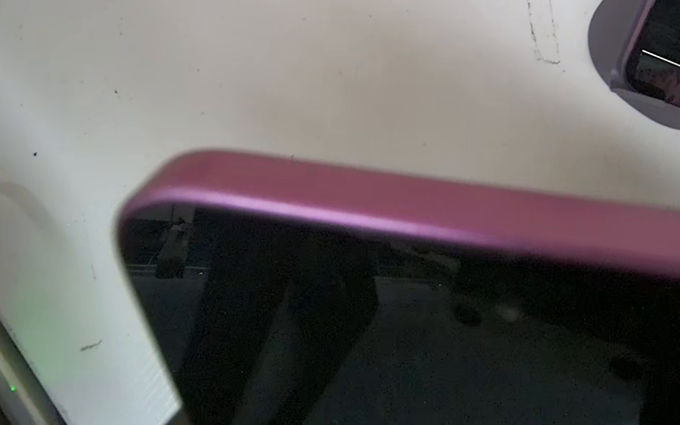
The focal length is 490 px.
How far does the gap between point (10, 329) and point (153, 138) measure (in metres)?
0.099

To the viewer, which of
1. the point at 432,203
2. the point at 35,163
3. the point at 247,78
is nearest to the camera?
the point at 432,203

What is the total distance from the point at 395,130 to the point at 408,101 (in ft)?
0.052

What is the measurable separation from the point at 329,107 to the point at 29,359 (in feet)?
0.558

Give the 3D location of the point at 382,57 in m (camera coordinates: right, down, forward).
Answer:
(0.023, -0.076, 0.246)

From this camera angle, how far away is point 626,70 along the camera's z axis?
0.171m

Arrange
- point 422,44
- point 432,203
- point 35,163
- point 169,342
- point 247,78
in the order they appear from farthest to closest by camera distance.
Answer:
1. point 35,163
2. point 247,78
3. point 422,44
4. point 169,342
5. point 432,203

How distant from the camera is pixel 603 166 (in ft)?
0.677

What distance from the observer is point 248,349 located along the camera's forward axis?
0.066 m

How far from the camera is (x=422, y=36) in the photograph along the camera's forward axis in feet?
0.792

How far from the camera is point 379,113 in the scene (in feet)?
0.789

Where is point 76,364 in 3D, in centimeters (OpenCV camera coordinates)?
(-11.2, 5.9, 25.8)

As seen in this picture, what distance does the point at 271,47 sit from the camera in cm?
26.4

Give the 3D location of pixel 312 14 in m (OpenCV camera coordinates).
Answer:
(-0.015, -0.103, 0.262)

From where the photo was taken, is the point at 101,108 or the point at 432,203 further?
the point at 101,108

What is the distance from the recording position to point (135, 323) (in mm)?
255

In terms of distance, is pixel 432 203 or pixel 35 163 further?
pixel 35 163

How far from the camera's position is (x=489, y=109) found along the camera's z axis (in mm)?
225

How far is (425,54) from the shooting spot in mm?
239

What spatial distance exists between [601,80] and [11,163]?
1.004 ft

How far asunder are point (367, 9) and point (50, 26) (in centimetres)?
18.8

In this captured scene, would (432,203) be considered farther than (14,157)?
No

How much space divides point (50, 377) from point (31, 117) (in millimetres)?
126
